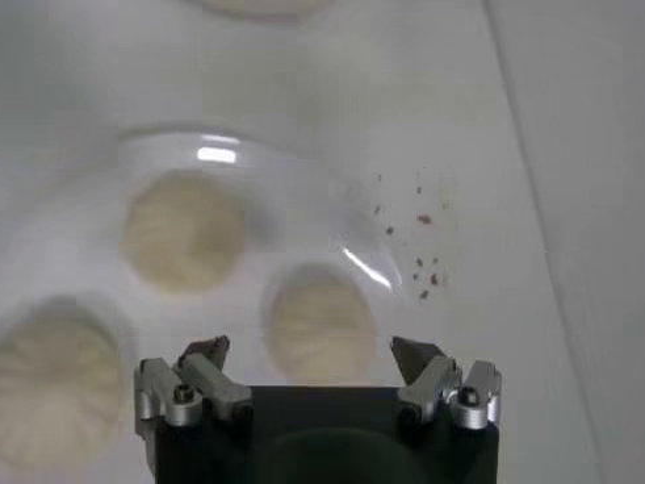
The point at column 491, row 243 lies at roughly 0.436 m from the camera.
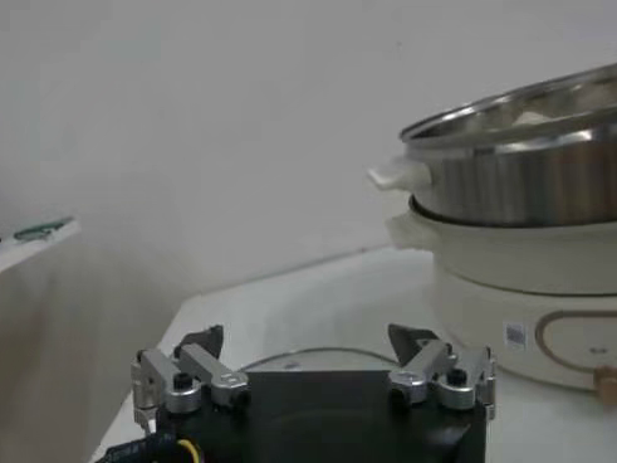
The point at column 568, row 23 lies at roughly 0.659 m from the camera.
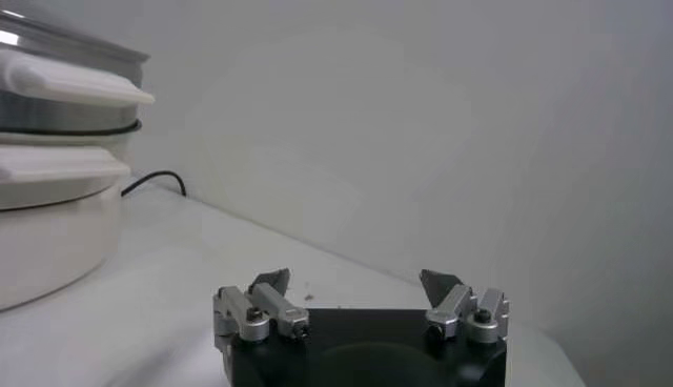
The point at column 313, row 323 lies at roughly 0.158 m from the camera.
